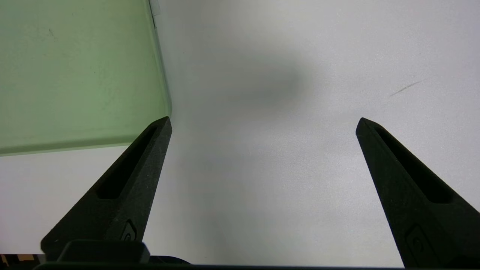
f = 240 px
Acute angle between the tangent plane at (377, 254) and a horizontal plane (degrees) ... 0 degrees
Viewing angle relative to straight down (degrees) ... 18 degrees
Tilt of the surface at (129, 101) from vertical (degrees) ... 89 degrees
